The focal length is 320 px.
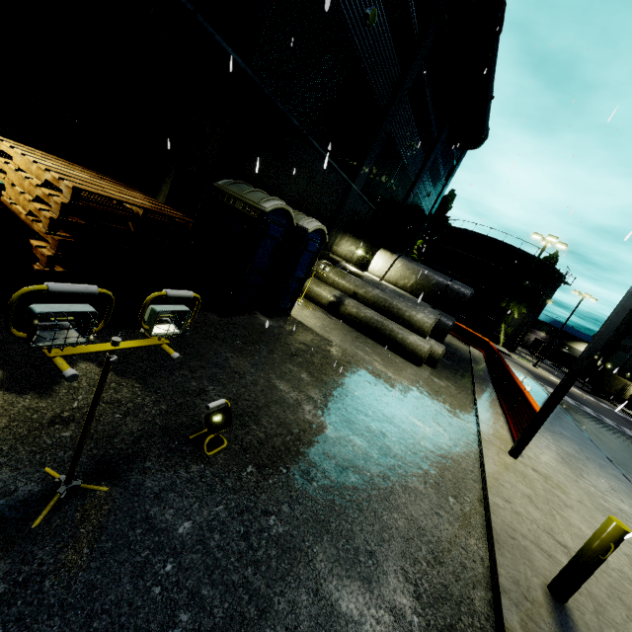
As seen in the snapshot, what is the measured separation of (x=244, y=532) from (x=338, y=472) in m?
1.67

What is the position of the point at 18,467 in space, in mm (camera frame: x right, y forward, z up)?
(-2400, 2547, -1222)

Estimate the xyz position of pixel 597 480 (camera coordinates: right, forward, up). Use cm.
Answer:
(772, 866, -450)

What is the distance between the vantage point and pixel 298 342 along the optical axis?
8273 millimetres

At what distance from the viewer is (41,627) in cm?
184

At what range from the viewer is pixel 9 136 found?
4.70m

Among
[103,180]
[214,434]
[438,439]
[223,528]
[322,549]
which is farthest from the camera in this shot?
[438,439]

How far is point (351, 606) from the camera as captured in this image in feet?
8.99

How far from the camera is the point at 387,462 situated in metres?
5.03

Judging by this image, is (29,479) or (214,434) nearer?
(29,479)

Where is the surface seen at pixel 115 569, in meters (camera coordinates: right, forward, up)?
(-1.42, 2.23, -1.79)

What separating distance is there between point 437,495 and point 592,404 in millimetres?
36613

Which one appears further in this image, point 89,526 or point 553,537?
point 553,537

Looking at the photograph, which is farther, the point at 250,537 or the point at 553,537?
the point at 553,537

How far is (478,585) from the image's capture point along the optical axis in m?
3.60

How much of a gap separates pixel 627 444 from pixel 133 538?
83.5 feet

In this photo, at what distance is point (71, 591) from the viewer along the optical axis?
203cm

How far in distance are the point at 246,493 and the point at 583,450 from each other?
12.9m

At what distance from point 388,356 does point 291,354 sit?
4932 millimetres

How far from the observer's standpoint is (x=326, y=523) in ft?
11.2

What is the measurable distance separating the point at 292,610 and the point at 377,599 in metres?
0.89

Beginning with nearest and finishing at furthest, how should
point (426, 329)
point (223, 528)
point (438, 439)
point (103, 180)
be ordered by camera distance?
point (223, 528) → point (103, 180) → point (438, 439) → point (426, 329)

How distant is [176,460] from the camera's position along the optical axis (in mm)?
3281
